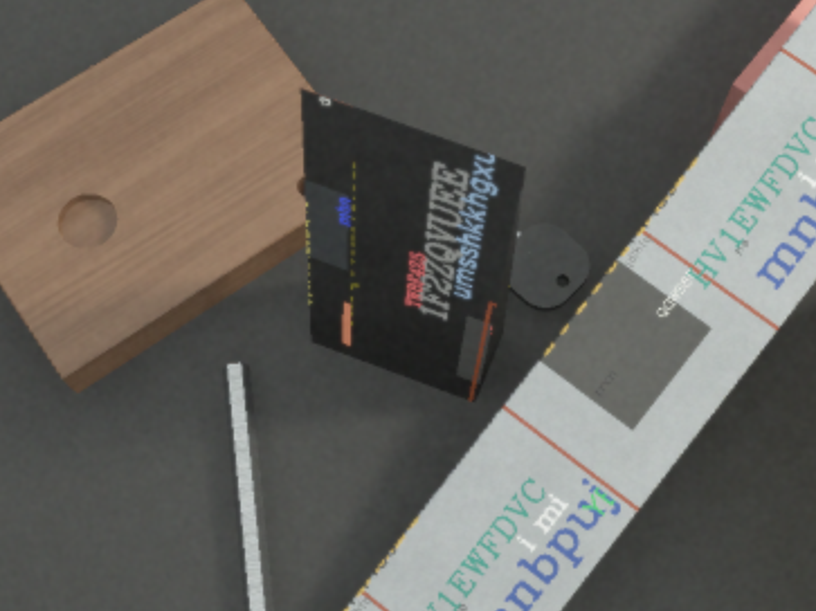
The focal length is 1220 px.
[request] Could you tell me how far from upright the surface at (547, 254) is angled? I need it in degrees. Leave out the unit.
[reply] 90
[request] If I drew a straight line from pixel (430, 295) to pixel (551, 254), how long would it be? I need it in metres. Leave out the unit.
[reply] 0.062
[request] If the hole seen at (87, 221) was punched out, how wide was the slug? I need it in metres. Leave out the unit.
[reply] 0.017
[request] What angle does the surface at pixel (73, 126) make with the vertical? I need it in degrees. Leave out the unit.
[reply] 90
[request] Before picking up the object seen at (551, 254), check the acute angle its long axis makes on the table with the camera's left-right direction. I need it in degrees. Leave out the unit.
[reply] 45
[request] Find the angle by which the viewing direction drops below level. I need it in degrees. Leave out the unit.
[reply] 69
